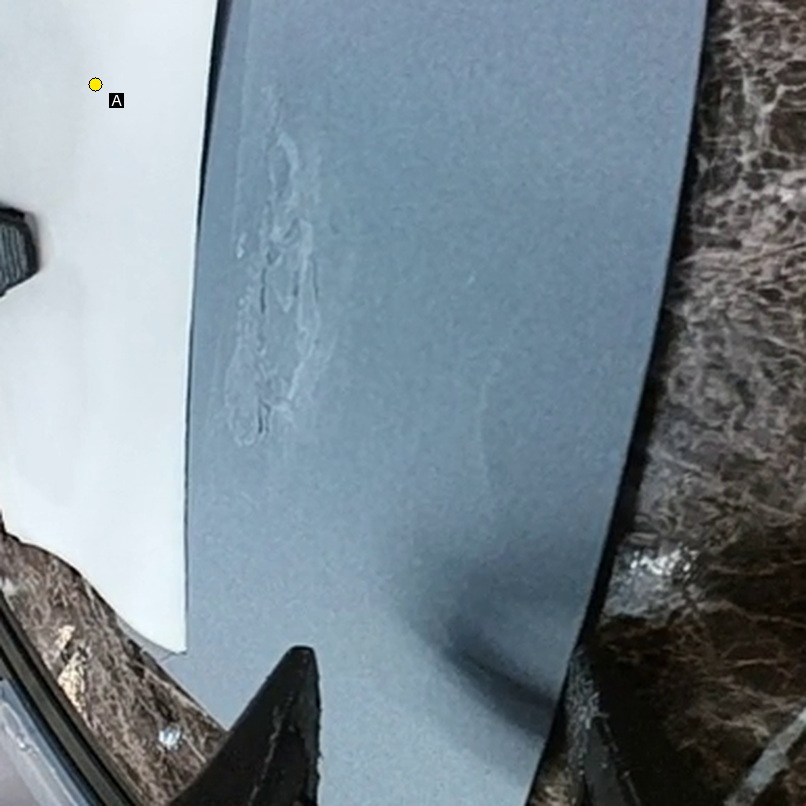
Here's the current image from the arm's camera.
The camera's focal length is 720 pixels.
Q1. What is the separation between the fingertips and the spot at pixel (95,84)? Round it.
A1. 0.14m.

